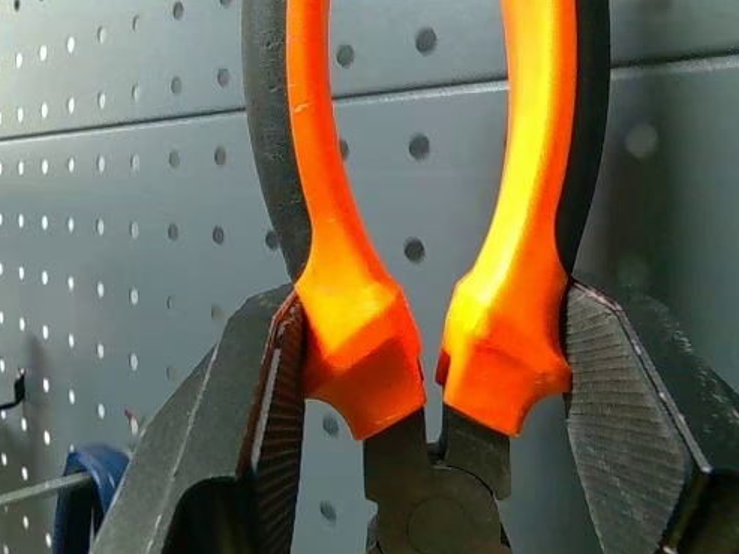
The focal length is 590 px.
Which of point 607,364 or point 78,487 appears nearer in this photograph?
point 607,364

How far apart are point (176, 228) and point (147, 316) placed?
37mm

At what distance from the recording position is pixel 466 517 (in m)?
0.089

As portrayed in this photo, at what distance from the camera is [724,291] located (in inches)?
4.20

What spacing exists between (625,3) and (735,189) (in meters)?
0.041

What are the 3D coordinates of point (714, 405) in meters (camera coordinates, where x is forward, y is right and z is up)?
(0.064, 0.038, -0.014)

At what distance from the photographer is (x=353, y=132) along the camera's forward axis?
6.02 inches

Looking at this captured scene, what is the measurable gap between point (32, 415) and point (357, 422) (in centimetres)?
26.0

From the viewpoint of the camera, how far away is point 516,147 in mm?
83

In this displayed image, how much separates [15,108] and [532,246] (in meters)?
0.285

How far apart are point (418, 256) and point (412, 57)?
0.048 meters

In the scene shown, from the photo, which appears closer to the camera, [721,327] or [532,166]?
[532,166]

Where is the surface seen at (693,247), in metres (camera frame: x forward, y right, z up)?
(0.109, 0.060, 0.006)

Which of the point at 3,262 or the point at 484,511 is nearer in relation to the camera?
the point at 484,511

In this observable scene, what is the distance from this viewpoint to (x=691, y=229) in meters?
0.109

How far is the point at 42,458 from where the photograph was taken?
280 millimetres

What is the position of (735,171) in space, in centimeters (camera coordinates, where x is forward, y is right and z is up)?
(10.4, 6.6, 1.9)

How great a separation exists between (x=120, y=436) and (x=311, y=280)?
18.6 centimetres

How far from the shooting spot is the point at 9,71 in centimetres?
28.1

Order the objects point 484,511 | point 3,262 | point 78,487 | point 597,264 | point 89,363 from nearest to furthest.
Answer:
point 484,511
point 597,264
point 78,487
point 89,363
point 3,262

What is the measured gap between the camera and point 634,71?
11.2cm

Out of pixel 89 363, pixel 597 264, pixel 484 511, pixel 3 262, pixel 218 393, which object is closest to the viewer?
pixel 218 393

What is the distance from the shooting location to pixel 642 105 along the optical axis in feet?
0.367
